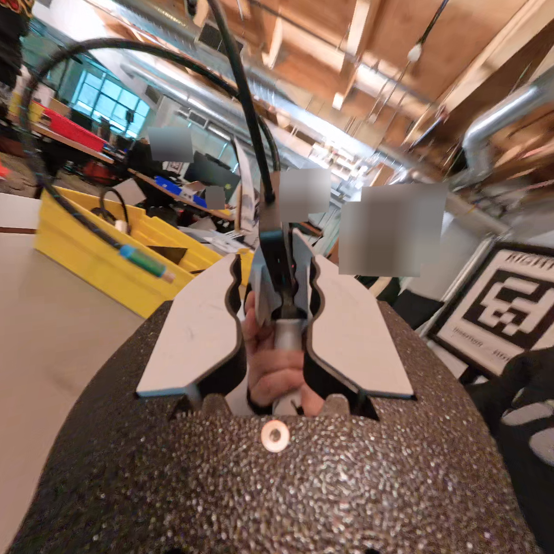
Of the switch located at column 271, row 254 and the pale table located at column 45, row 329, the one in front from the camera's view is the switch.
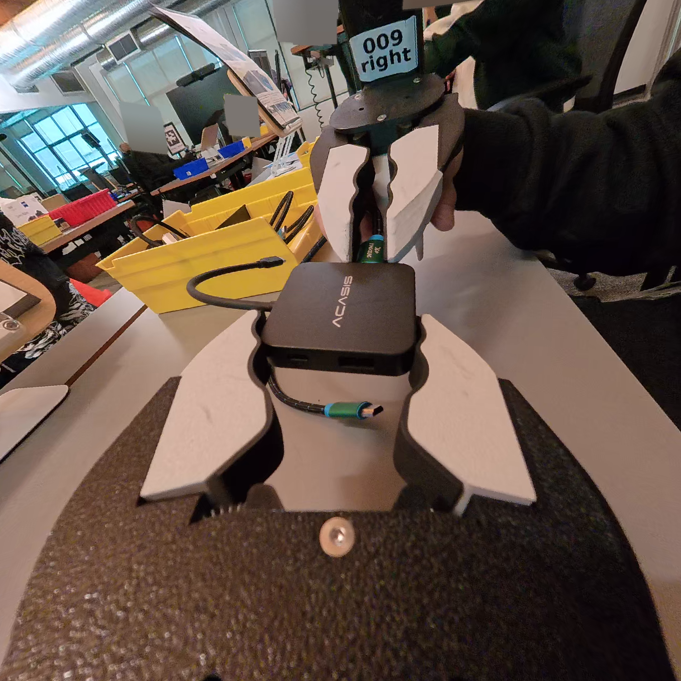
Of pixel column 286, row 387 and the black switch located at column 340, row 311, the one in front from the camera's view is the black switch located at column 340, row 311.
